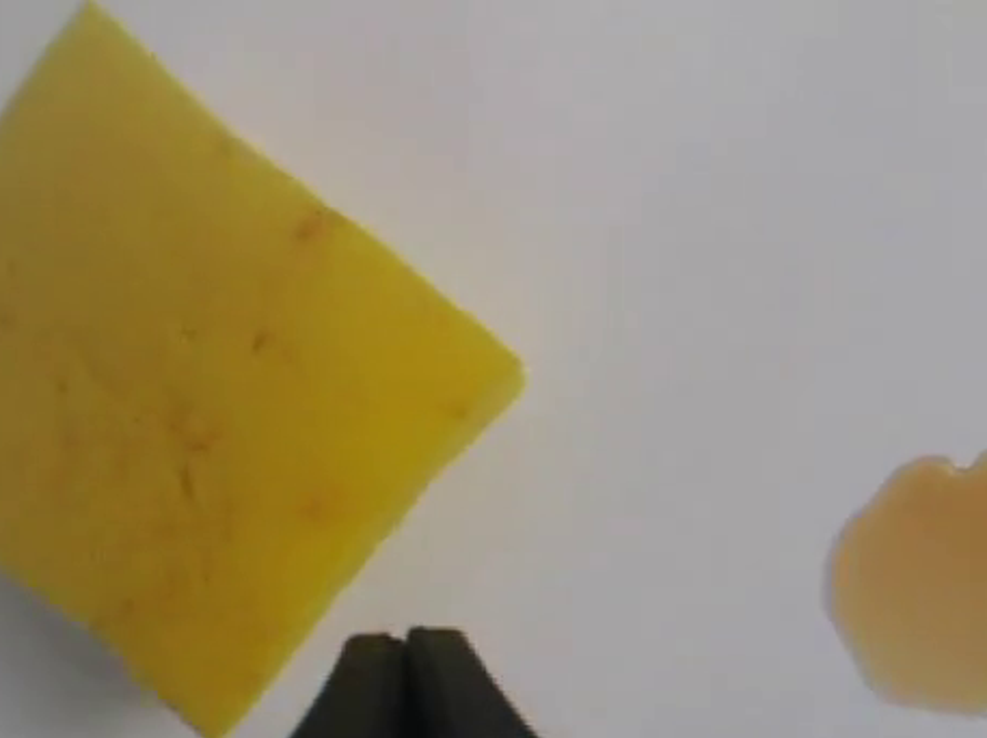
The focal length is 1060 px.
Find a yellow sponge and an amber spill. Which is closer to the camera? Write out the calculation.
Yellow sponge: at (165, 398), depth: about 20.9 cm
Amber spill: at (957, 583), depth: about 23.7 cm
Depths: 20.9 < 23.7
Answer: yellow sponge
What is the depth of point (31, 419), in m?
0.215
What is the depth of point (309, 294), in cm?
20.5
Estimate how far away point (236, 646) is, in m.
0.207
